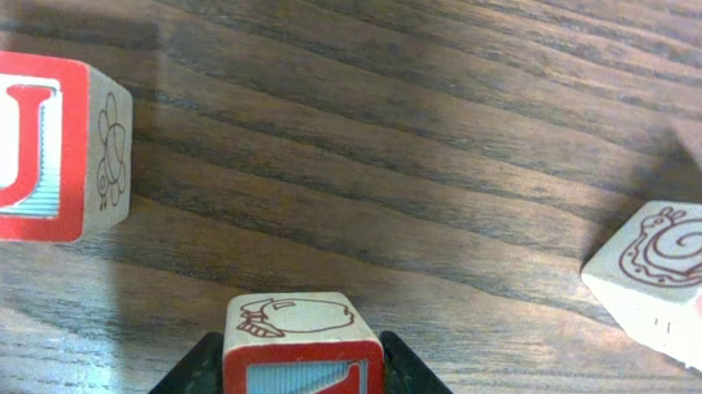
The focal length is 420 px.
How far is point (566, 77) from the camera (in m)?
0.111
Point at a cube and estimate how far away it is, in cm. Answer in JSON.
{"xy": [645, 272], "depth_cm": 10.1}
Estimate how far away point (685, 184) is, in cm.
11.9
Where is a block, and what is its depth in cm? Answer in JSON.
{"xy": [8, 127], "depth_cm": 6.7}
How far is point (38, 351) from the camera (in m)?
0.100
